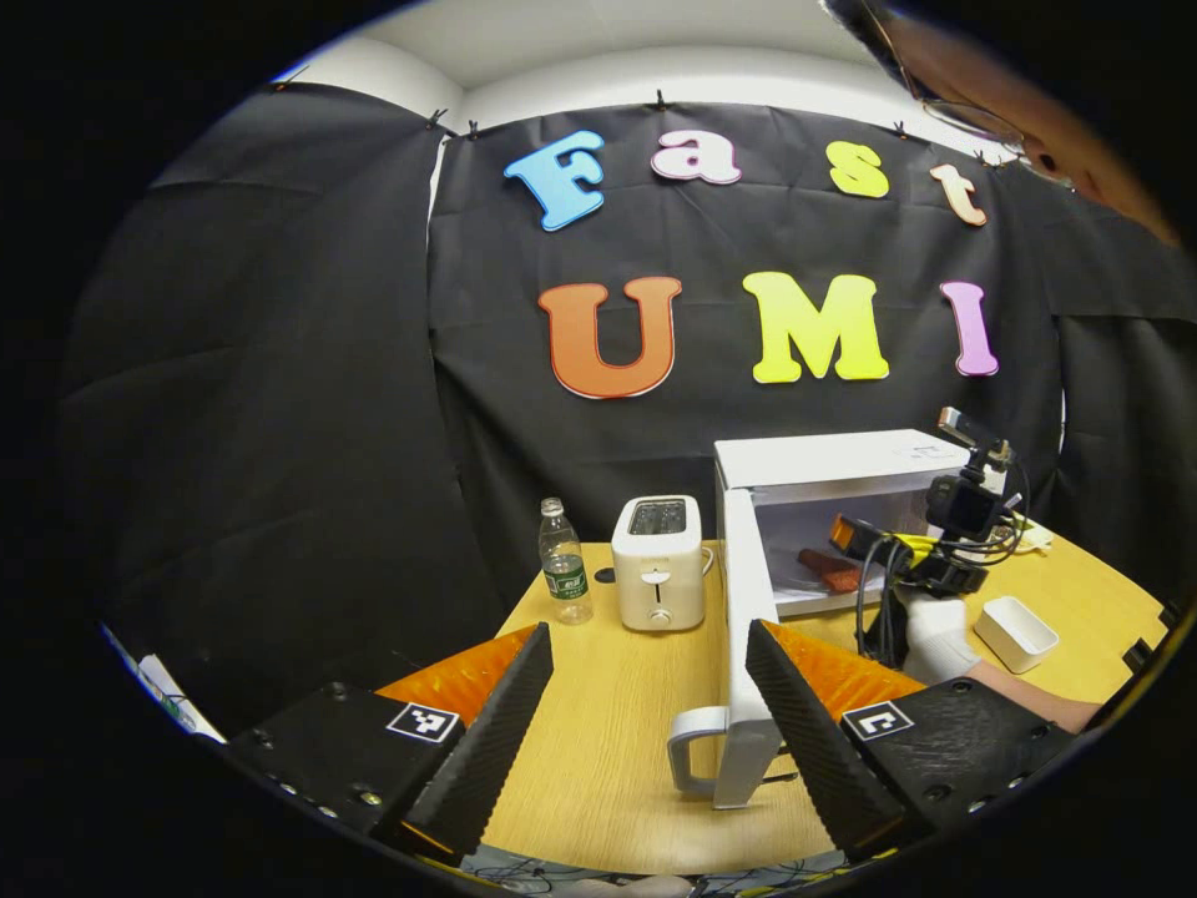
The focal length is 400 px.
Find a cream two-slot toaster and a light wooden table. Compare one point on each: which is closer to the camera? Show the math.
Cream two-slot toaster: at (660, 561), depth ≈ 48.1 cm
Light wooden table: at (612, 748), depth ≈ 30.2 cm
Depths: 30.2 < 48.1
Answer: light wooden table
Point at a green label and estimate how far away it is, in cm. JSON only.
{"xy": [564, 561], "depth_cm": 50.8}
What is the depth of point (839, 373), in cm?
83.7
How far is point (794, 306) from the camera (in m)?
0.809
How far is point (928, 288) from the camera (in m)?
0.772
